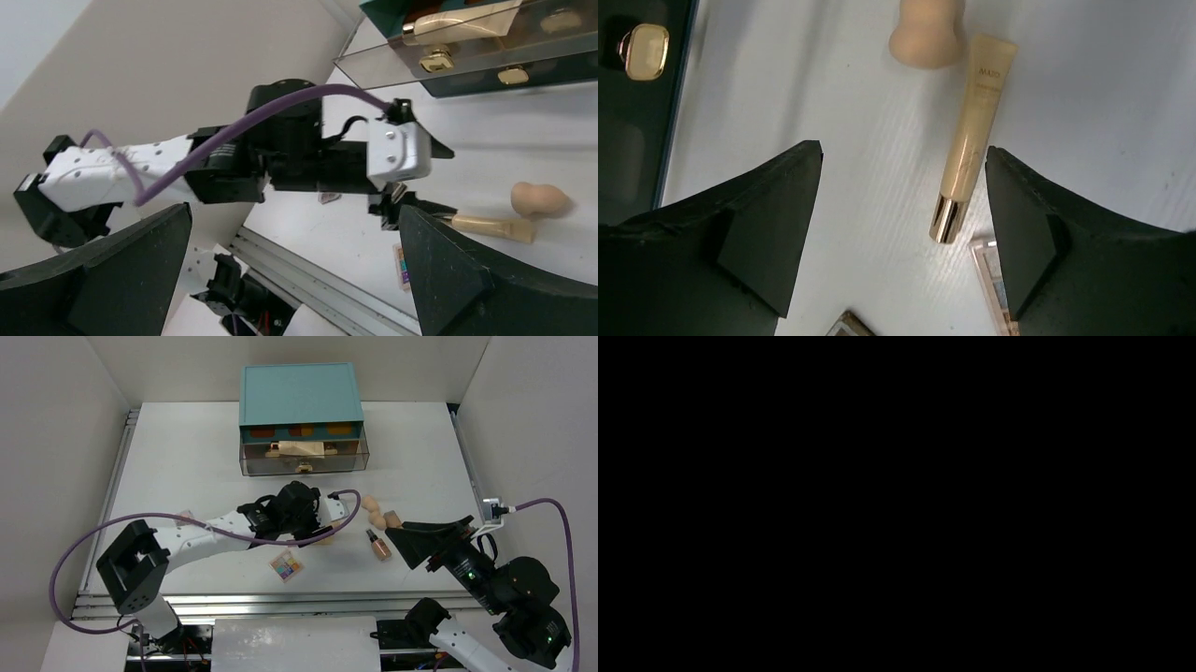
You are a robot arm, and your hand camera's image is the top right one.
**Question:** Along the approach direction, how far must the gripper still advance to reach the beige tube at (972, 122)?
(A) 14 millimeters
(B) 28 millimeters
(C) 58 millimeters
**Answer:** C

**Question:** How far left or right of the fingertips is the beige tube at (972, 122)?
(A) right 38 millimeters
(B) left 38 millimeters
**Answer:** A

